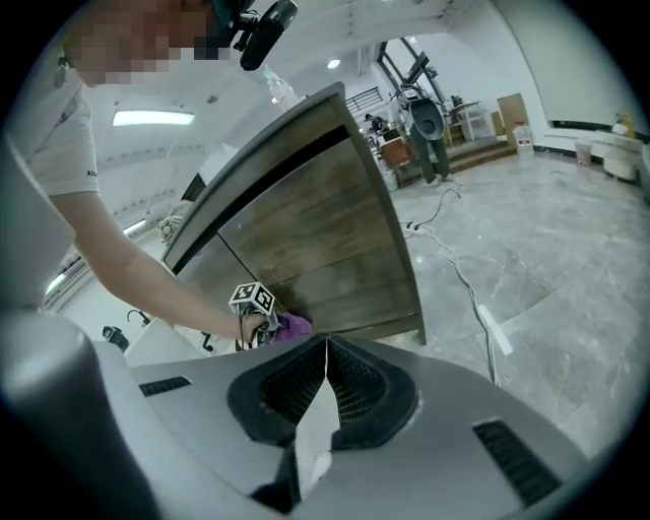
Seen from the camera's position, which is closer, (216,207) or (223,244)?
(216,207)

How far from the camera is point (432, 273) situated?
2.314 ft

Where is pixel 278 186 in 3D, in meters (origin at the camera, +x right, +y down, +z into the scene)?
(-0.090, -0.136, 0.265)

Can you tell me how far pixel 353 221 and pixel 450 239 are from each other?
0.905 metres

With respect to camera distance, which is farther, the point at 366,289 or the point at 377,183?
the point at 366,289

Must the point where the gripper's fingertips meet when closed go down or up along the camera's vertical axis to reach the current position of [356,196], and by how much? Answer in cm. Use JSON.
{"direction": "up", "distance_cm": 16.3}

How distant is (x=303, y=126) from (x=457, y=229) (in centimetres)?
112.8

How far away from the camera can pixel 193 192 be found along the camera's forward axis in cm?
336.3

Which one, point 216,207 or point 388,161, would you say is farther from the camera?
point 388,161

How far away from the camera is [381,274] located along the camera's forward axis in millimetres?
337

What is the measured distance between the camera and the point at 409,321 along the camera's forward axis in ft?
1.326

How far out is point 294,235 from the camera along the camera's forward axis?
0.315m

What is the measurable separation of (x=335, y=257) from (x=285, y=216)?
0.134 m

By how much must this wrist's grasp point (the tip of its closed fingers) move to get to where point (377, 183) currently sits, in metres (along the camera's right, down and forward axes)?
(0.093, -0.182, 0.133)

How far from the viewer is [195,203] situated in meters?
0.294

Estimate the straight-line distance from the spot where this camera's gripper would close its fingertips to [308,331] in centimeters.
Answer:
39.4

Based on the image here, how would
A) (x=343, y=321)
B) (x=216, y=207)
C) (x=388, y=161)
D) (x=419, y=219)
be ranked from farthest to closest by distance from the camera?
1. (x=388, y=161)
2. (x=419, y=219)
3. (x=343, y=321)
4. (x=216, y=207)

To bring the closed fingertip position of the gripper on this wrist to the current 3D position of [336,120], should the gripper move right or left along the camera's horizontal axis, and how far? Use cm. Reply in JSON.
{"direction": "right", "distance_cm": 2.2}

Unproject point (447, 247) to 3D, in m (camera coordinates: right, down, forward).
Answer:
(0.720, -0.069, 0.779)

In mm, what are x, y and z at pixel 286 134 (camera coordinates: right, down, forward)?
(-67, -209, 212)

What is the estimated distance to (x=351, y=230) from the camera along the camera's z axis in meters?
0.293

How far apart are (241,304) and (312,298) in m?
0.180

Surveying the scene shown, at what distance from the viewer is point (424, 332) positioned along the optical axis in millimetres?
427

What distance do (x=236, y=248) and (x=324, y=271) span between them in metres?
0.233

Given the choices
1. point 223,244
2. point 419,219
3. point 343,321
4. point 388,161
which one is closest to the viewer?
point 223,244

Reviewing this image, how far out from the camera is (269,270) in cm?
37.8

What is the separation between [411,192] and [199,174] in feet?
14.744
